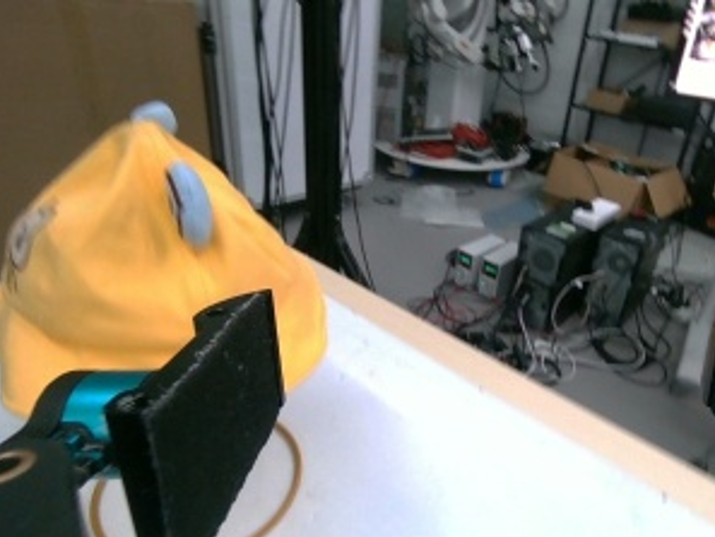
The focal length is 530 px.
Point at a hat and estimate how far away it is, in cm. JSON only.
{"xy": [143, 242], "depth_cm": 26.6}
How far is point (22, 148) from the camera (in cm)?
164.1
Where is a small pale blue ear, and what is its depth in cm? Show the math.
Location: (188, 193)
Endpoints: (182, 163), (198, 246)
Size in pixels = sqrt((198 - 182)^2 + (246 - 163)^2) = 85 px
Real size: about 4.1 cm
Depth = focal length * real size / size in pixels = 530 * 4.1 / 85 = 25.6 cm
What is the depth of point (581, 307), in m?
1.89
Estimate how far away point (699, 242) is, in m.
2.63
